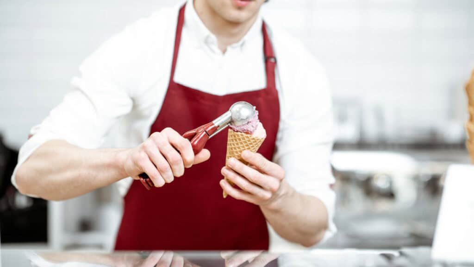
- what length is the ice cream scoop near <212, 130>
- 0.21 m
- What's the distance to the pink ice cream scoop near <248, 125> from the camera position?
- 1.24 m
